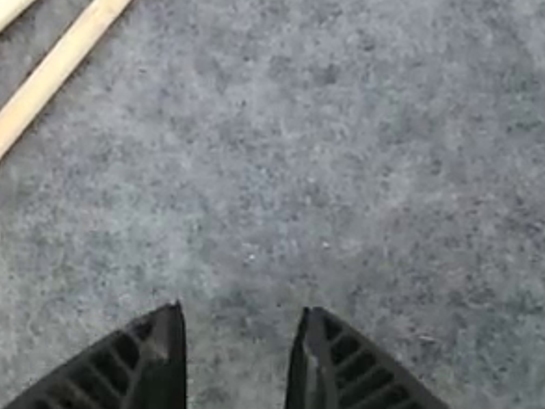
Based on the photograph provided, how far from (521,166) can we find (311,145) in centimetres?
4.5

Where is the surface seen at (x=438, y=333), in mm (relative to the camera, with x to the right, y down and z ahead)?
(33, 25, 166)

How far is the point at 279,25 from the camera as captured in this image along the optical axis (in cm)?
18.3

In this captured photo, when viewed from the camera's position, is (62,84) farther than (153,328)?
Yes

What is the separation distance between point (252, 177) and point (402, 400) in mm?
73

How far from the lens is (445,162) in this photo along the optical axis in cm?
17.7

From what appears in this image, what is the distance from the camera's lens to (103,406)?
0.112m

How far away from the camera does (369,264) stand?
0.553ft

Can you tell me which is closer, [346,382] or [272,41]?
[346,382]

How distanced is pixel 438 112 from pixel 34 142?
8.5 centimetres

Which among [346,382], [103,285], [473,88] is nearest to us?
[346,382]

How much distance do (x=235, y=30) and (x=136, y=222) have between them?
48 mm

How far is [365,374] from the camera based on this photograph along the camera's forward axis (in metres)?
0.114

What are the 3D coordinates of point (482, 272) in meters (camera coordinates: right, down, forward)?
(0.042, 0.014, 0.171)

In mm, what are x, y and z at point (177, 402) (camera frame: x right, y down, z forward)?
(-14, 30, 127)

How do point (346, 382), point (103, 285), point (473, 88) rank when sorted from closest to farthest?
point (346, 382), point (103, 285), point (473, 88)

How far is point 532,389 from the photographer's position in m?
0.165

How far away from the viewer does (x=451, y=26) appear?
18.7cm

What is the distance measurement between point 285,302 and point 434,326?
0.030 metres

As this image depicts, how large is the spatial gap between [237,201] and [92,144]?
32mm

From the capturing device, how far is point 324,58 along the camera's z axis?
0.596ft

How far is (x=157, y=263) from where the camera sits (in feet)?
0.538
